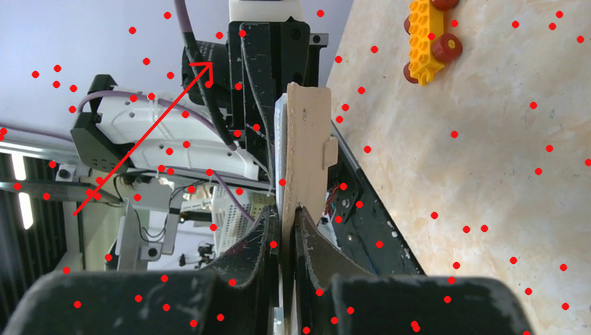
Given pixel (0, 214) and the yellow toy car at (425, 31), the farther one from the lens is pixel (0, 214).
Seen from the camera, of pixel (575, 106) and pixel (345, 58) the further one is pixel (345, 58).
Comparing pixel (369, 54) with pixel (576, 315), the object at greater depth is pixel (369, 54).
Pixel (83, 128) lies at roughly 36 centimetres from the camera.
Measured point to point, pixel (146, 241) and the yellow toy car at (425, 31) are 78 centimetres apart.
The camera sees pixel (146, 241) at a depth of 78 centimetres.
